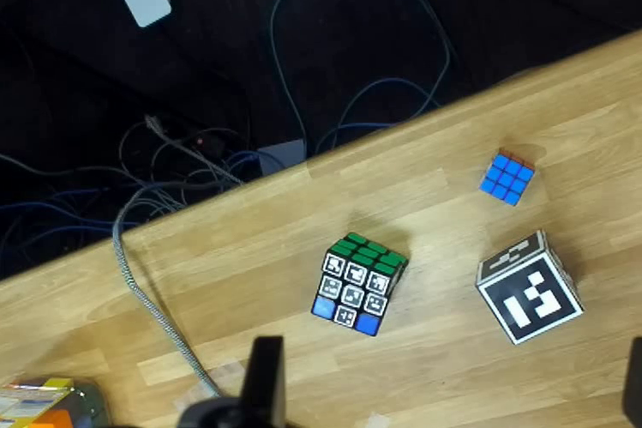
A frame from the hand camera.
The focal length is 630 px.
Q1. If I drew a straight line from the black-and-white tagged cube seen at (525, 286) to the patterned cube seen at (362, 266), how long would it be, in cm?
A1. 12.1 cm

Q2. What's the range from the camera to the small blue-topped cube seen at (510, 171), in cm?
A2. 46.0 cm

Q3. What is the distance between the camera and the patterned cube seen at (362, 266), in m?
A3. 0.480 m

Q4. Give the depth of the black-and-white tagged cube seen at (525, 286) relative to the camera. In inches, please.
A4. 18.1 in

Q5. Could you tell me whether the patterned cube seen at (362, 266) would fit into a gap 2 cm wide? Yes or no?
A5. no

